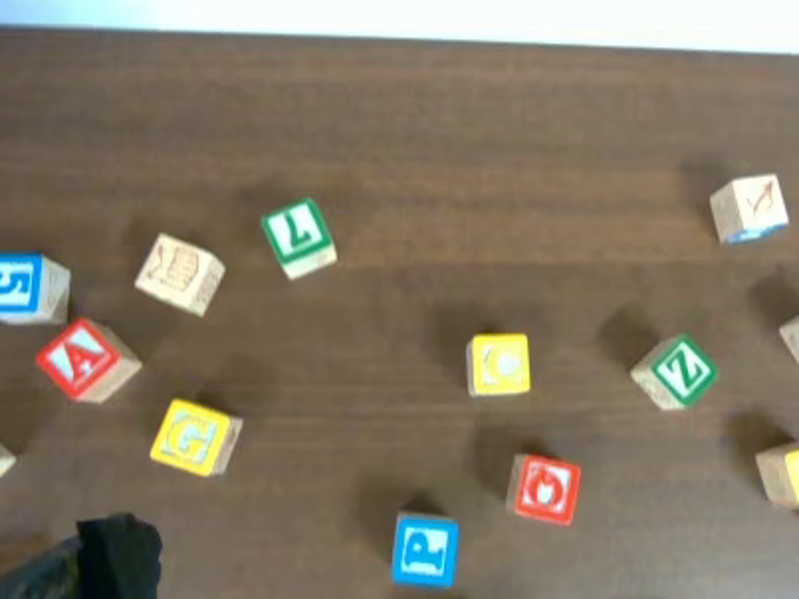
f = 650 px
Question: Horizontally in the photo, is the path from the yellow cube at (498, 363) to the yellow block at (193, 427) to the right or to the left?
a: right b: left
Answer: b

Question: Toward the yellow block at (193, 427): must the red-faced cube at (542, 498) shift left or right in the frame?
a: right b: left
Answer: b

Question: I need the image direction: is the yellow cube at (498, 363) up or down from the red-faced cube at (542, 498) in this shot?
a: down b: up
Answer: b

